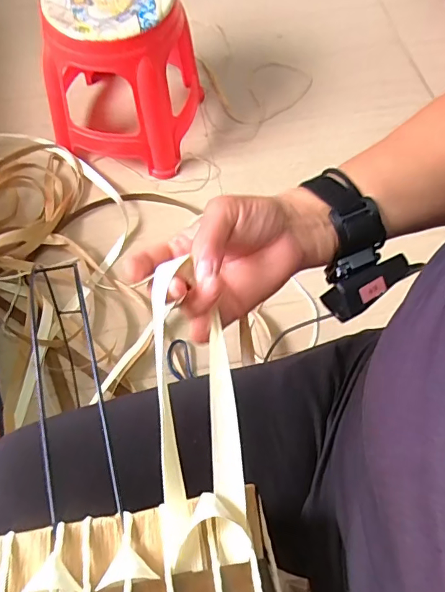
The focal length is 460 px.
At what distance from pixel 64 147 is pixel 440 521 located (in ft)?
3.529

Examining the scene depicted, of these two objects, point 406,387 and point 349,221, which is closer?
point 406,387

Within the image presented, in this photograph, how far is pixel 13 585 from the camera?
25.1 cm

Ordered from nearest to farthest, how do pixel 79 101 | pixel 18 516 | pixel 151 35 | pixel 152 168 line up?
1. pixel 18 516
2. pixel 151 35
3. pixel 152 168
4. pixel 79 101

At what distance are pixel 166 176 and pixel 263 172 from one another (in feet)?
0.754

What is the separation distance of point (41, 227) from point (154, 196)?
0.252 m

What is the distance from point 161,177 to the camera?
3.533ft

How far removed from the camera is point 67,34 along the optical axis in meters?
0.853

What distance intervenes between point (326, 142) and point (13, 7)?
3.396 feet

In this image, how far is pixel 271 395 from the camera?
0.426 meters

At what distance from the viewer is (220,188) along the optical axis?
1077 millimetres

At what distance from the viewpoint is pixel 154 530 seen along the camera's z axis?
280 millimetres

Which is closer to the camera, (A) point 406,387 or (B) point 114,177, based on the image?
(A) point 406,387

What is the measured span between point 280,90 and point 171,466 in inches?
42.30

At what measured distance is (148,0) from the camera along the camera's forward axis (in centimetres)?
88.3

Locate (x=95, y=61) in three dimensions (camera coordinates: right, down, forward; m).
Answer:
(-0.236, -0.433, 0.861)

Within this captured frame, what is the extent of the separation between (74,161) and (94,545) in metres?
0.977

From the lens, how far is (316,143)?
1.136 metres

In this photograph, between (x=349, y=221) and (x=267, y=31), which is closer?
(x=349, y=221)

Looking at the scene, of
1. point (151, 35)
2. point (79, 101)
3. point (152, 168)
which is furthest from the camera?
point (79, 101)

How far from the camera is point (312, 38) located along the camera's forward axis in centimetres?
118.8

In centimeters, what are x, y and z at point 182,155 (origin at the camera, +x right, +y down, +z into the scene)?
(-9.6, -32.9, 109.6)

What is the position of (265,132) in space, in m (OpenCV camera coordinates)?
(0.100, -0.387, 1.128)
